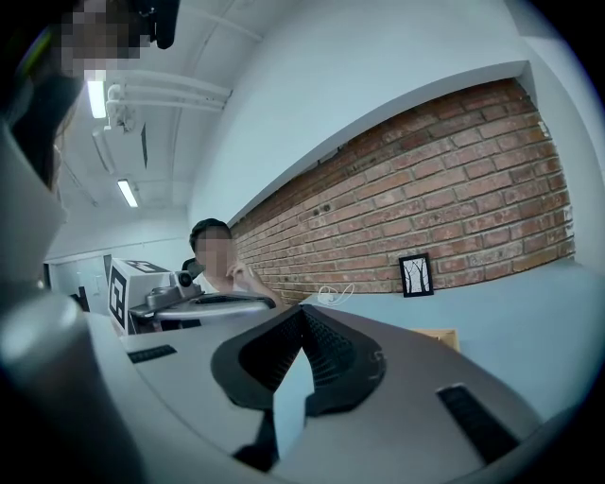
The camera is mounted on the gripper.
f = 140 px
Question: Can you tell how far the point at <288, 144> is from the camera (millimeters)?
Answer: 623 mm.

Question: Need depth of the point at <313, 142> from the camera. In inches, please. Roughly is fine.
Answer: 21 in.

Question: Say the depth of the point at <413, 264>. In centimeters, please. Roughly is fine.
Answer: 45 cm.

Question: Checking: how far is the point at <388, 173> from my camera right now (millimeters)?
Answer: 482 mm.

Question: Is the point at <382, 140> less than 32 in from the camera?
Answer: Yes.

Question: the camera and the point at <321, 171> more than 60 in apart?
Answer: No.

